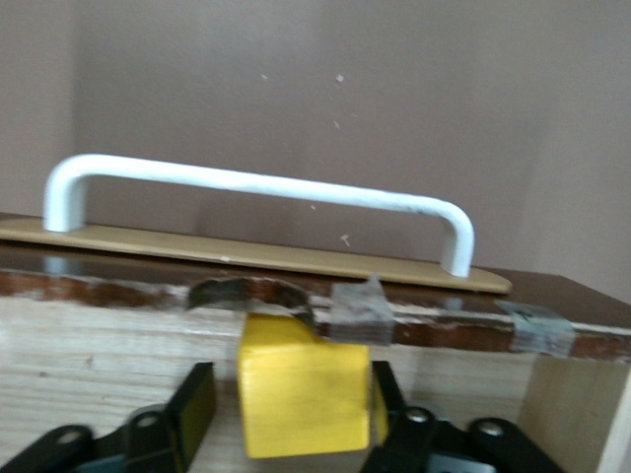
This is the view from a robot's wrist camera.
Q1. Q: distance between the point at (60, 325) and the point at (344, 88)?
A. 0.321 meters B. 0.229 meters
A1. B

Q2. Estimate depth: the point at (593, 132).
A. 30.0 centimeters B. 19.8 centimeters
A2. A

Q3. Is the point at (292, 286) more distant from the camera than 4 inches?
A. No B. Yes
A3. B

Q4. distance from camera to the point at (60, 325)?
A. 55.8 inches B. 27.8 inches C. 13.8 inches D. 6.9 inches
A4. D

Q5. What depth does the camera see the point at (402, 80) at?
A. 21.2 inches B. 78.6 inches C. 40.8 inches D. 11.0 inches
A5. D

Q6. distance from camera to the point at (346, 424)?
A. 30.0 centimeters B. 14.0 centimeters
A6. B

